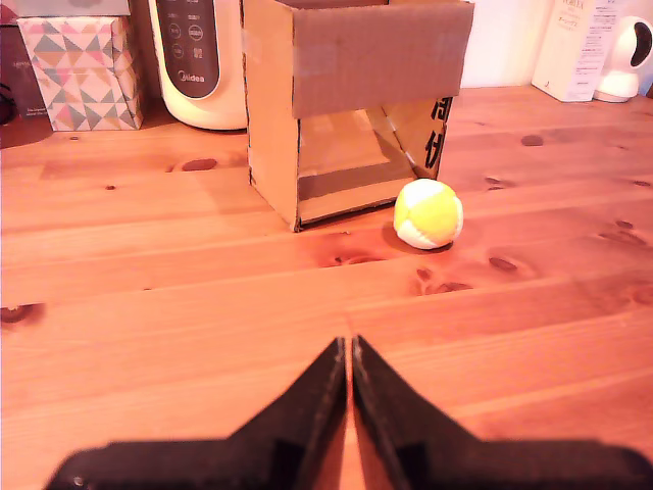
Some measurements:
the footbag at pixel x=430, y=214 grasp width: 5.5 cm
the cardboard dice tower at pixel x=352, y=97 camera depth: 36.2 cm
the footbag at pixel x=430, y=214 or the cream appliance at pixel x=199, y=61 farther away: the cream appliance
